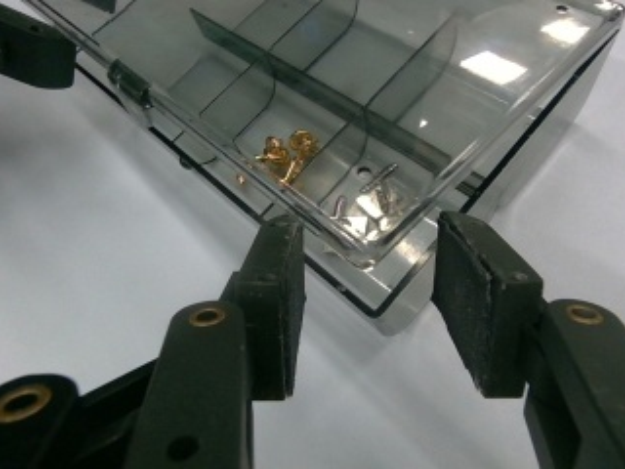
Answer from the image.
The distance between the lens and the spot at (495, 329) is 7.2 cm.
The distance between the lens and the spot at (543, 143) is 14.6 cm.
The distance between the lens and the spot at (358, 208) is 17.3 cm.
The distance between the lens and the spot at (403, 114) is 18.6 cm.
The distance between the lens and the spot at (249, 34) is 23.6 cm.
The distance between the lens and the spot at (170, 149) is 15.4 cm.
